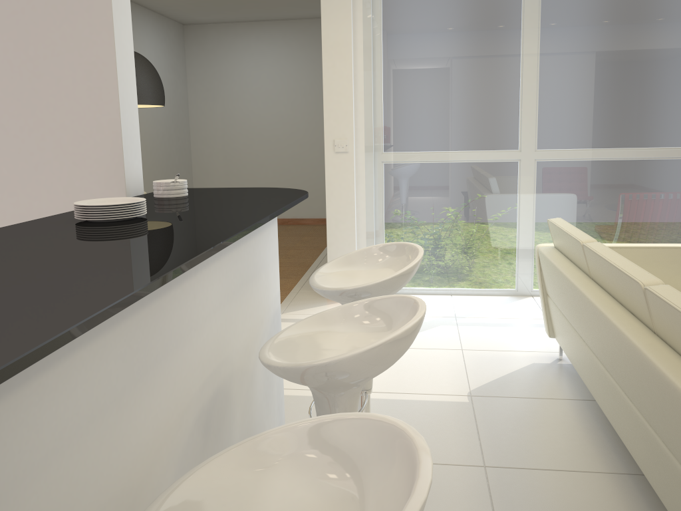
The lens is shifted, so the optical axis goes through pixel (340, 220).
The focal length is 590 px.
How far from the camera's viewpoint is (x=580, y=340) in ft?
9.42

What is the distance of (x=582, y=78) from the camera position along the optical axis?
4.85 m

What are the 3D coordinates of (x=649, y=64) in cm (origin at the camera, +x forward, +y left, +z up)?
(478, -251, 126)

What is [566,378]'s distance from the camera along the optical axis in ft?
11.4

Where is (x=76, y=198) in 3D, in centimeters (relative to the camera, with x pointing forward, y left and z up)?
(245, 110, 9)

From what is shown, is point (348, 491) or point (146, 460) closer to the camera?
point (348, 491)

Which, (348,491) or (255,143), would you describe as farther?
(255,143)

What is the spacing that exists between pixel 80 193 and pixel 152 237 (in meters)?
1.17

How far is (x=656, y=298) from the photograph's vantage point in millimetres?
1930

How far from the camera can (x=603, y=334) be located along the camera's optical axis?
2.38 metres

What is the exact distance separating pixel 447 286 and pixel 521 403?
214 centimetres

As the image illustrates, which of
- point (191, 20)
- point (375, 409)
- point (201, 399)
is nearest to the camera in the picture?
point (201, 399)

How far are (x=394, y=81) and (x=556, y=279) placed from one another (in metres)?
2.51

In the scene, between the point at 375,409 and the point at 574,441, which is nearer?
the point at 574,441

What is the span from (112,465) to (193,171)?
8.85 metres

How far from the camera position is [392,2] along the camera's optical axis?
4964 mm

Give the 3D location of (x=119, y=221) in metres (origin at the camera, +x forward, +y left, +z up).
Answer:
(1.76, 0.66, 0.00)

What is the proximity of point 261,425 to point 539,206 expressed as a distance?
3656mm

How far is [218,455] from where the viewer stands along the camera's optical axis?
1.01 meters

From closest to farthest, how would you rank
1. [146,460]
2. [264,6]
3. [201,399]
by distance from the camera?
[146,460]
[201,399]
[264,6]

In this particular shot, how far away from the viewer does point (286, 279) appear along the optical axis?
19.6 feet

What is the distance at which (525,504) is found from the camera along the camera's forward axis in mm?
2313

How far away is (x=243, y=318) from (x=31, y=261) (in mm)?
796
